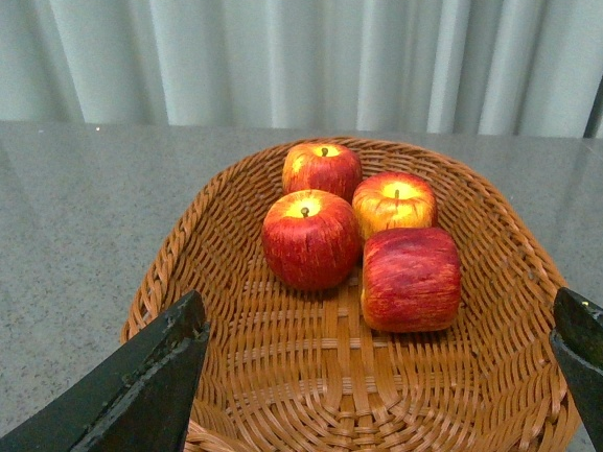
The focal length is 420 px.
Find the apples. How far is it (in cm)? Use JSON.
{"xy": [309, 239], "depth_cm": 27.4}
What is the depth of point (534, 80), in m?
0.638
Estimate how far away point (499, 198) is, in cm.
32.2
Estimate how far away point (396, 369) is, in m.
0.253
